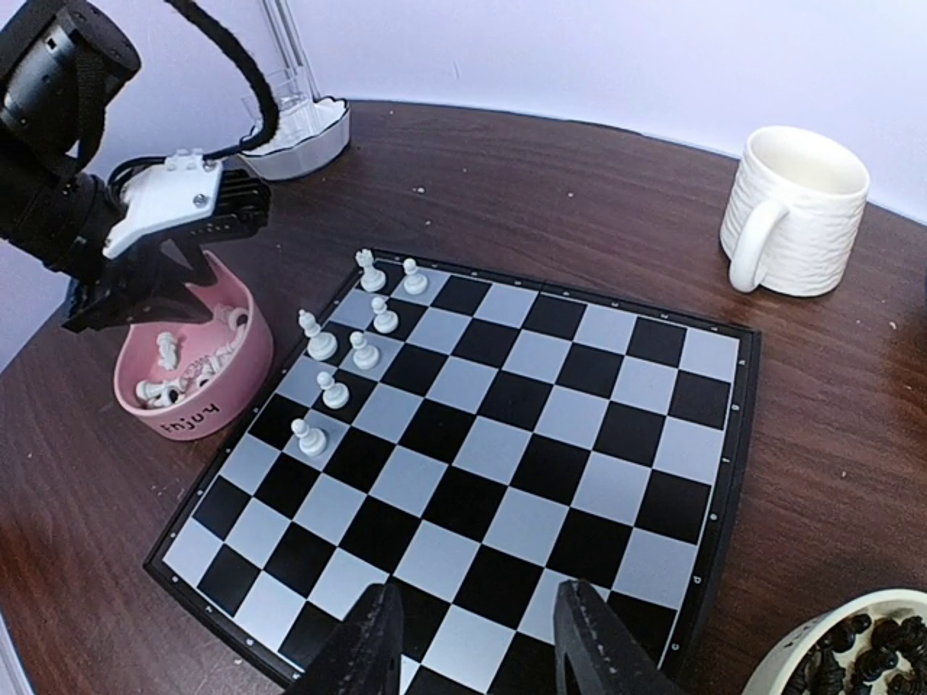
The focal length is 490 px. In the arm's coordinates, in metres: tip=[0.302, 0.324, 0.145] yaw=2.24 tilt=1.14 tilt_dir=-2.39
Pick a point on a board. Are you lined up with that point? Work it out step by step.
Board: at (542, 435)
Where the gripper would land if lowered vertically: (528, 654)
Error right in the image ≈ 0.014 m
Error up in the image ≈ 0.109 m
Image right, in the arm's axes = (cos(yaw), sin(yaw)) = (cos(2.24), sin(2.24)) = (-0.620, 0.784)
Image up, in the arm's axes = (-sin(yaw), cos(yaw)) = (-0.784, -0.620)
Move = error right × image right + error up × image up = 0.014 × (-0.620, 0.784) + 0.109 × (-0.784, -0.620) = (-0.094, -0.057) m
New position = tip + move = (0.302, 0.324) + (-0.094, -0.057) = (0.208, 0.267) m
Length of the move = √((-0.094)² + (-0.057)²) = 0.110 m
Lined up (within 0.02 m)? 0.110 ≥ 0.02, so no
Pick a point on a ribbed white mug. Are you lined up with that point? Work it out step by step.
Ribbed white mug: at (797, 203)
Where the gripper would land if lowered vertically: (528, 654)
Error right in the image ≈ 0.190 m
Error up in the image ≈ 0.207 m
Image right, in the arm's axes = (cos(yaw), sin(yaw)) = (cos(2.24), sin(2.24)) = (-0.620, 0.784)
Image up, in the arm's axes = (-sin(yaw), cos(yaw)) = (-0.784, -0.620)
Move = error right × image right + error up × image up = 0.190 × (-0.620, 0.784) + 0.207 × (-0.784, -0.620) = (-0.280, 0.021) m
New position = tip + move = (0.302, 0.324) + (-0.280, 0.021) = (0.022, 0.345) m
Length of the move = √((-0.280)² + 0.021²) = 0.281 m
Lined up (within 0.02 m)? 0.281 ≥ 0.02, so no
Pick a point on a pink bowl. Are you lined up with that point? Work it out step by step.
Pink bowl: at (210, 406)
Where the gripper would land if lowered vertically: (528, 654)
Error right in the image ≈ -0.190 m
Error up in the image ≈ 0.137 m
Image right, in the arm's axes = (cos(yaw), sin(yaw)) = (cos(2.24), sin(2.24)) = (-0.620, 0.784)
Image up, in the arm's axes = (-sin(yaw), cos(yaw)) = (-0.784, -0.620)
Move = error right × image right + error up × image up = -0.190 × (-0.620, 0.784) + 0.137 × (-0.784, -0.620) = (0.010, -0.234) m
New position = tip + move = (0.302, 0.324) + (0.010, -0.234) = (0.312, 0.090) m
Length of the move = √(0.010² + (-0.234)²) = 0.234 m
Lined up (within 0.02 m)? 0.234 ≥ 0.02, so no
